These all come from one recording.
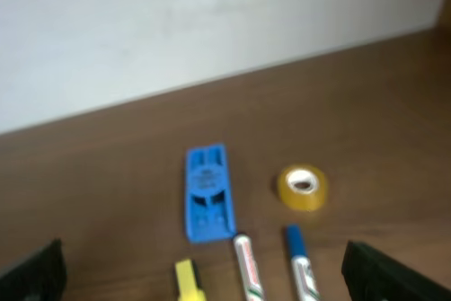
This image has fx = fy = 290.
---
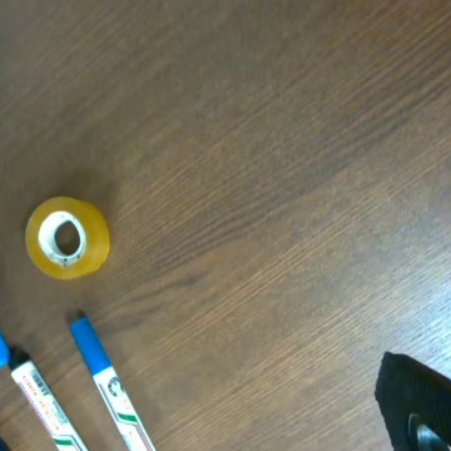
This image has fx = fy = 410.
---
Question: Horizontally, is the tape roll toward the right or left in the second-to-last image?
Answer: Right

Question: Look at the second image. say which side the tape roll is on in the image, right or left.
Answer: Left

